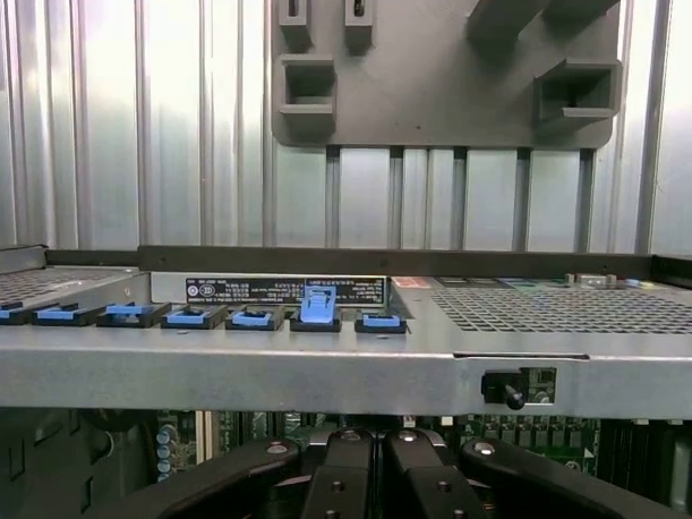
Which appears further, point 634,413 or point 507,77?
point 507,77

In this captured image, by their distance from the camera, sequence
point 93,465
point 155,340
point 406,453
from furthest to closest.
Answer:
point 93,465
point 155,340
point 406,453

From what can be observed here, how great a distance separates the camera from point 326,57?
0.759 ft

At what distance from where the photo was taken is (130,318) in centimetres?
13.9

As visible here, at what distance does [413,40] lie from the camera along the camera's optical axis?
26.8 centimetres

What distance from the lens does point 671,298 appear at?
0.685 ft

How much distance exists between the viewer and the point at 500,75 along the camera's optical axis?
269 mm

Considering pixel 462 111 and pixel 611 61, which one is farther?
pixel 462 111

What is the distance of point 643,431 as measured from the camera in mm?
269

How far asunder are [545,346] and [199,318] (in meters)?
0.103

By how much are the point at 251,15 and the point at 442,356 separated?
0.816 feet

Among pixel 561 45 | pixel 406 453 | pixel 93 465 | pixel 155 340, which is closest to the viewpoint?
pixel 406 453

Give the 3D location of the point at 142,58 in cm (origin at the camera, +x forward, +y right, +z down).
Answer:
(27.5, -12.6, -12.5)

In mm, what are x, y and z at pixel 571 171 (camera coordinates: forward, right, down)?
(279, 142, -55)

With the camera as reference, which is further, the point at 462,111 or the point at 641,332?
the point at 462,111

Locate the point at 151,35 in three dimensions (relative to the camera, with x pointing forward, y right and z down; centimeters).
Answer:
(27.4, -12.0, -13.8)

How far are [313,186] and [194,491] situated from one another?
0.218 meters

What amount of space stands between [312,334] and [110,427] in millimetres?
144

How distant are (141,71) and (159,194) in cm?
7.6

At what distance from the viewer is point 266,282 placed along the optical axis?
0.886 ft

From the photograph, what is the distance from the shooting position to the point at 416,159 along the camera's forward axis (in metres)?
0.279

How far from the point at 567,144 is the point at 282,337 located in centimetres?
23.1

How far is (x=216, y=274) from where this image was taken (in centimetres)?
27.1
